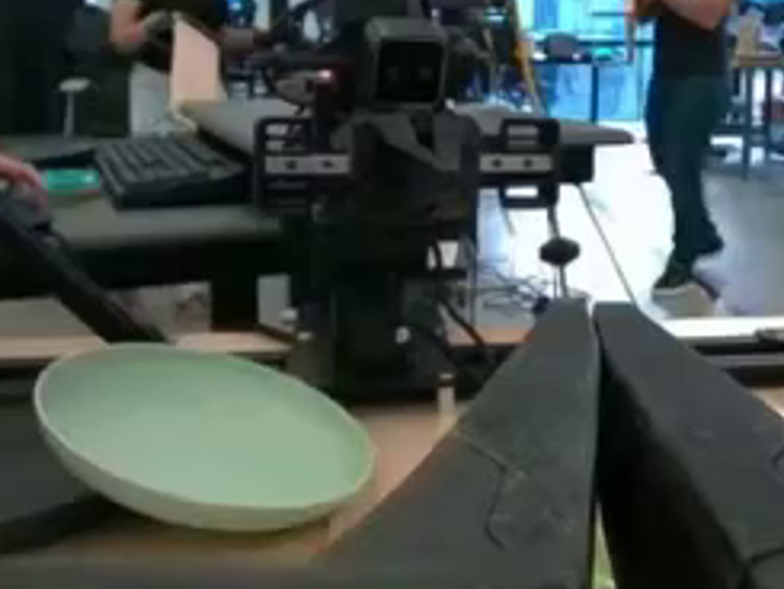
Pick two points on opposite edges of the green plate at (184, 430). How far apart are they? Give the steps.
Real size ≈ 18.0 cm
Edge pixels: (38, 416), (371, 464)
Size in pixels = sqrt((371 - 38)^2 + (464 - 416)^2) = 336 px
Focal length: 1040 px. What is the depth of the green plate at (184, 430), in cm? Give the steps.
Depth = focal length * real size / size in pixels = 1040 * 18.0 / 336 = 55.7 cm
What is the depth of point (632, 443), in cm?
8.5
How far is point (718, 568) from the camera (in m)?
0.07
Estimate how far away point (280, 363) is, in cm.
81.4
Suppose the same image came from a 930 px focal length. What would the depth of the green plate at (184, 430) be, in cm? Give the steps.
Depth = focal length * real size / size in pixels = 930 * 18.0 / 336 = 49.8 cm
